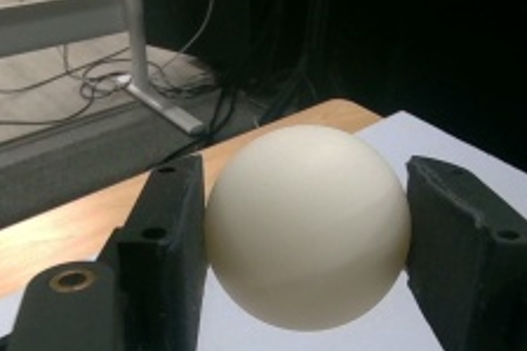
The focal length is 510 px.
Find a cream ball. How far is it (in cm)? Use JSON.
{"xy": [307, 227], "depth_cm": 9.7}
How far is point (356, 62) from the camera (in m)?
1.611
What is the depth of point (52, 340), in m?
0.065
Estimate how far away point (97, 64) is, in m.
2.313
